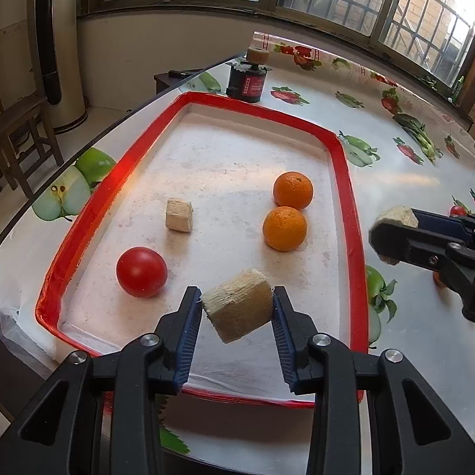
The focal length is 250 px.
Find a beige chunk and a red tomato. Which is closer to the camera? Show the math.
Beige chunk: pixel (179, 216), depth ≈ 17.1 cm
Red tomato: pixel (141, 272), depth ≈ 13.5 cm
Compare the depths: 13.5 < 17.1
Closer to the camera: red tomato
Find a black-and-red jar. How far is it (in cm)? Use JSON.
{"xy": [246, 82], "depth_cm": 32.8}
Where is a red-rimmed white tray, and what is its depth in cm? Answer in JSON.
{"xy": [347, 192], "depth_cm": 22.4}
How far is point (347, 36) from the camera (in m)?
0.953
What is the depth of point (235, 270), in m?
0.176
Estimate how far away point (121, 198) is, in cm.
19.3
